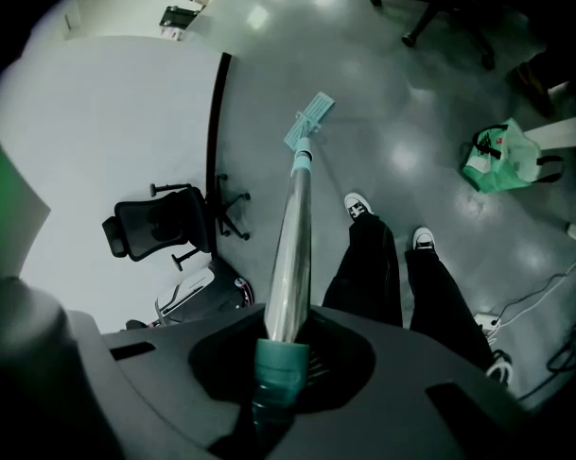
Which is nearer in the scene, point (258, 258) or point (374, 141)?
point (374, 141)

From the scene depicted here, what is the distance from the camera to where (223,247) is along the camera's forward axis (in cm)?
175.6

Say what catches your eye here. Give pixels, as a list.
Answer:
- green bag (500, 157)

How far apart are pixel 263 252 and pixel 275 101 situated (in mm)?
1189

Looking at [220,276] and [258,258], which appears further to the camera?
[220,276]

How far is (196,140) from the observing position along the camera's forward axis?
106.3 centimetres

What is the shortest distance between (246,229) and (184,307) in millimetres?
1103

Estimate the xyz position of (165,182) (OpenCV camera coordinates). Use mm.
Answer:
(-1110, -430, 1022)

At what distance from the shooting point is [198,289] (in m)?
1.43

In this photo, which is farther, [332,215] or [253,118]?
[253,118]

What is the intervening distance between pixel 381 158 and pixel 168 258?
2025 mm

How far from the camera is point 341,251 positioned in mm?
820

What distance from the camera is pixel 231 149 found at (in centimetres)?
112.8

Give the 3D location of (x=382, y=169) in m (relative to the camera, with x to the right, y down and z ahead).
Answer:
(0.441, -0.283, 0.568)

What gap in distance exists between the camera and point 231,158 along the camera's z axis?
3.799 ft

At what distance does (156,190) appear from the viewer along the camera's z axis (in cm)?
76.4

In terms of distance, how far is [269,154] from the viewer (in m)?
0.92

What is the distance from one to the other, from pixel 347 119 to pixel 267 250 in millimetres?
1101
